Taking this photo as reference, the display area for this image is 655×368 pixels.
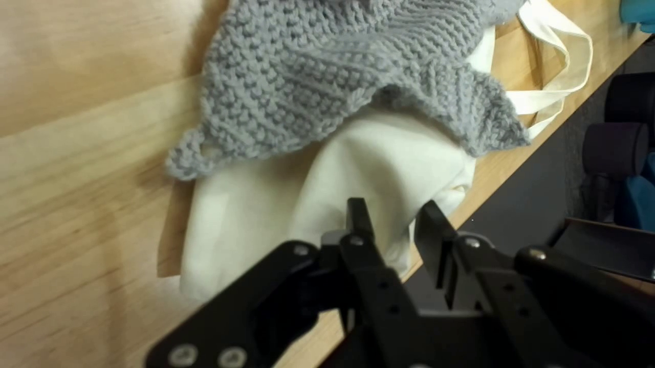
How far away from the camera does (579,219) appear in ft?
12.40

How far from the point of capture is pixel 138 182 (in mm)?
169

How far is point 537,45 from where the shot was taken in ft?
1.36

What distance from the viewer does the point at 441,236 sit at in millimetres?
141

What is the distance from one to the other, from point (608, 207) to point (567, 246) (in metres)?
0.92

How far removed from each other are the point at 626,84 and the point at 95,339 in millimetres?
5119

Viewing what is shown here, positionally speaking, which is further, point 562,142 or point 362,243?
point 562,142

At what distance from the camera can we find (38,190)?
146 millimetres

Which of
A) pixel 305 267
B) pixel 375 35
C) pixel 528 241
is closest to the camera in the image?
pixel 305 267

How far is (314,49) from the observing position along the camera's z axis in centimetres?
18.8

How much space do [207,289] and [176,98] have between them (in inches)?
3.72

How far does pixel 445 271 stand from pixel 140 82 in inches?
5.91

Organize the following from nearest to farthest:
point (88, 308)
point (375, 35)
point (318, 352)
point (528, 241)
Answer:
point (88, 308) → point (375, 35) → point (318, 352) → point (528, 241)

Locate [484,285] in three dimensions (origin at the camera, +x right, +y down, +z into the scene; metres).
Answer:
(0.040, 0.026, 0.098)

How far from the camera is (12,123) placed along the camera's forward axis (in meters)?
0.14

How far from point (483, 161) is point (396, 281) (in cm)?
32.2

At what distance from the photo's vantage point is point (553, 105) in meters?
0.42

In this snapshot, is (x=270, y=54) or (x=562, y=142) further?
(x=562, y=142)

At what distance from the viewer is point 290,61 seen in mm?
181

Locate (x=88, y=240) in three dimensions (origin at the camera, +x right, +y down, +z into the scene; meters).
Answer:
(-0.103, 0.024, 0.160)

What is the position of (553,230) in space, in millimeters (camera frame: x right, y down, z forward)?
(2142, 444, 3611)

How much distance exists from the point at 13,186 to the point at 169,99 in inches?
2.68

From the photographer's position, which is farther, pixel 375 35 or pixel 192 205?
pixel 375 35
